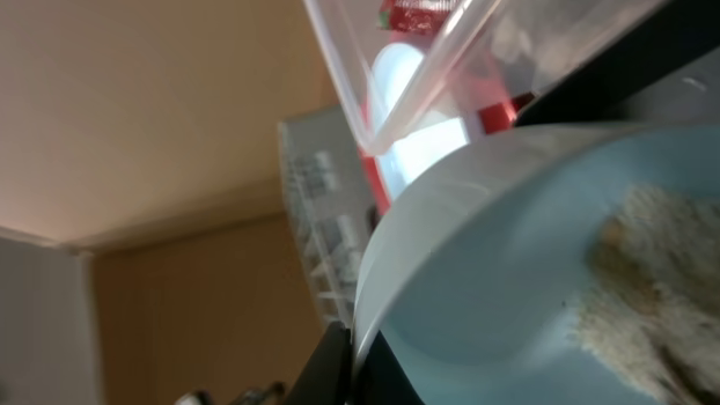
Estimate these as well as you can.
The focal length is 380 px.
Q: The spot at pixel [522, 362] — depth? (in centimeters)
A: 15.2 cm.
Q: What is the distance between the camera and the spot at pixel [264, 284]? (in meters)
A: 1.139 m.
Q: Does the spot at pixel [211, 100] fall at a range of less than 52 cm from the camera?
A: No.
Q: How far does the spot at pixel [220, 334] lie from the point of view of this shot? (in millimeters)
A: 1096 mm.
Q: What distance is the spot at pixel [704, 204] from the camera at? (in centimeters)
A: 13.7 cm.
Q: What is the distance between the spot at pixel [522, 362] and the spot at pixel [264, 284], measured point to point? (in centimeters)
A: 106.5 cm.
